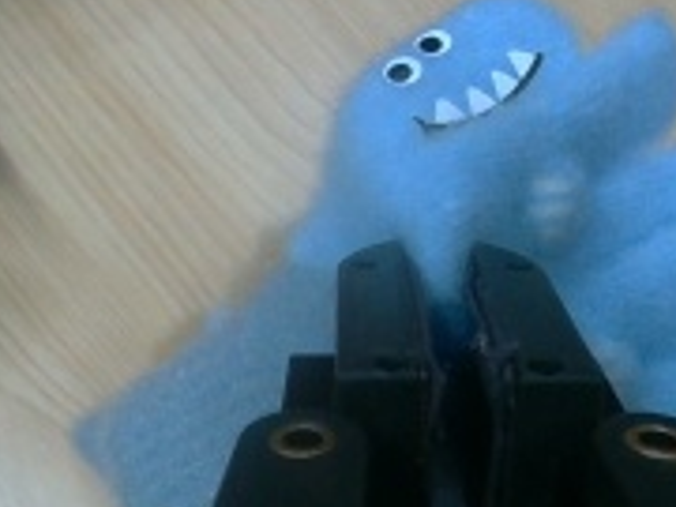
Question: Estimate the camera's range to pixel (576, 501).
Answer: 75 mm, roughly.

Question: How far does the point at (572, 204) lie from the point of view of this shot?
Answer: About 123 mm.

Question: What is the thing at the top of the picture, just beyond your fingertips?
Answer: A blue fuzzy toy shark or monster

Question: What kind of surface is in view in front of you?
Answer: A light wood-grain surface

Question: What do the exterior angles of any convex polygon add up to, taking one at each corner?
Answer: They always add up to 360 degrees.

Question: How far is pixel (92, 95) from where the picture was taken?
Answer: Depth: 264 mm.

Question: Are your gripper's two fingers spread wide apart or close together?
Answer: Close together

